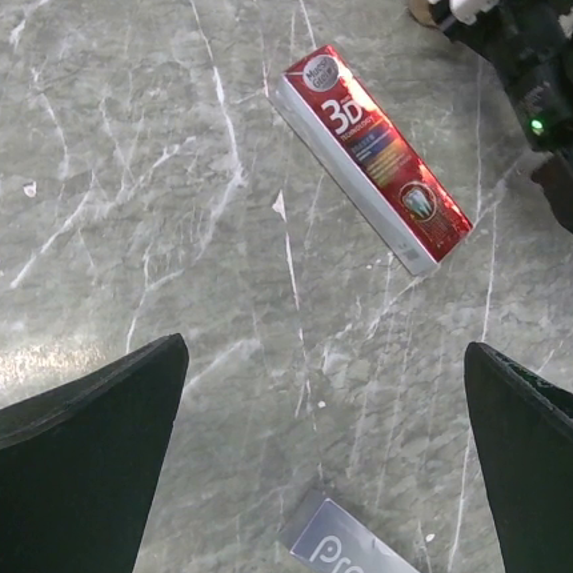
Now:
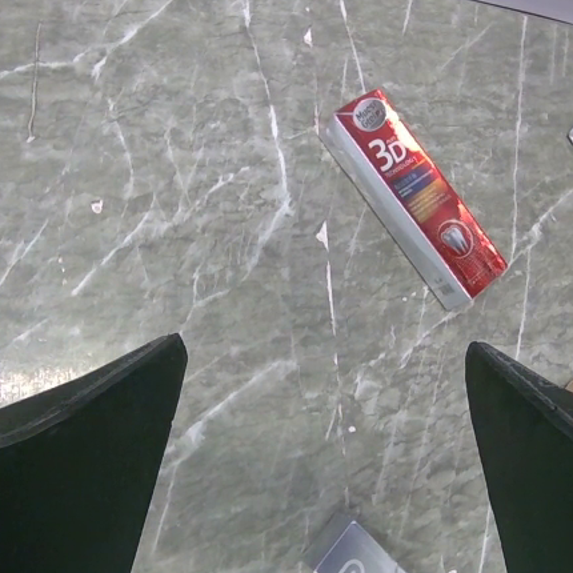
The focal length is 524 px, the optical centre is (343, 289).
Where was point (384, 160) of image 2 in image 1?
[339, 122]
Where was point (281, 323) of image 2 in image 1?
[241, 300]
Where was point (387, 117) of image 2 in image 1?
[339, 75]
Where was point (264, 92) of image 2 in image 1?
[206, 53]
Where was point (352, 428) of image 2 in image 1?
[322, 403]
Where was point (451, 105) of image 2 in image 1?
[408, 59]
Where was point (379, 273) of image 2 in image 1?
[340, 242]
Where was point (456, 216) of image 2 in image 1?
[417, 177]
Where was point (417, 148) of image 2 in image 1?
[374, 107]
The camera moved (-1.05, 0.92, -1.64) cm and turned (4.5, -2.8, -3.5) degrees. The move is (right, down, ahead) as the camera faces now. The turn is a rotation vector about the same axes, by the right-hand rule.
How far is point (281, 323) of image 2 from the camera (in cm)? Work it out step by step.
Match in image 1: (241, 300)
Lens distortion: small
With the camera's turn undone = (241, 300) rotated by (-4.5, 2.8, 3.5) degrees = (265, 336)
Shift in x = 265 − 281 = -16 px
Pixels from centre = 265 − 343 = -78 px
Depth = (focal length × move right − pixels from centre × move ahead) ÷ shift = (524 × (-1.05) − (-78) × (-1.64)) ÷ (-16) = (-550.2 − 127.92) ÷ (-16) = -678.12 ÷ (-16) = 42.4 cm
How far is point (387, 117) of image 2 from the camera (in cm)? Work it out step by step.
Match in image 1: (339, 75)
Lens distortion: small
With the camera's turn undone = (339, 75) rotated by (-4.5, 2.8, 3.5) degrees = (376, 122)
Shift in x = 376 − 387 = -11 px
Pixels from centre = 376 − 343 = 33 px
Depth = (focal length × move right − pixels from centre × move ahead) ÷ shift = (524 × (-1.05) − 33 × (-1.64)) ÷ (-11) = (-550.2 − (-54.12)) ÷ (-11) = -496.08 ÷ (-11) = 45.1 cm
